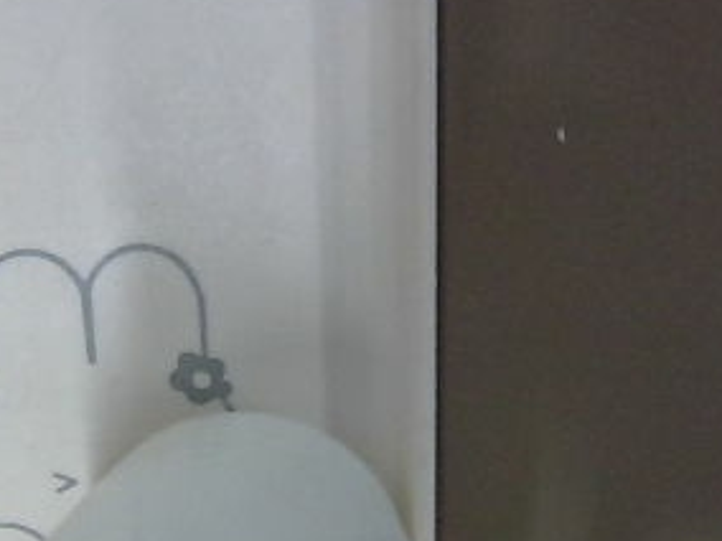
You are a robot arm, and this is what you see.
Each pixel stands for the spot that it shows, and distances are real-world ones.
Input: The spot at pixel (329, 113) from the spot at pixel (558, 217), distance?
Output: Roughly 1.7 inches.
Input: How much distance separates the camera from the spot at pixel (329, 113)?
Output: Roughly 7.7 inches.
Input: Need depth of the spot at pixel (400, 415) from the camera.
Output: Roughly 8.1 inches.
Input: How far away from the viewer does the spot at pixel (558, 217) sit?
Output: Roughly 7.9 inches.
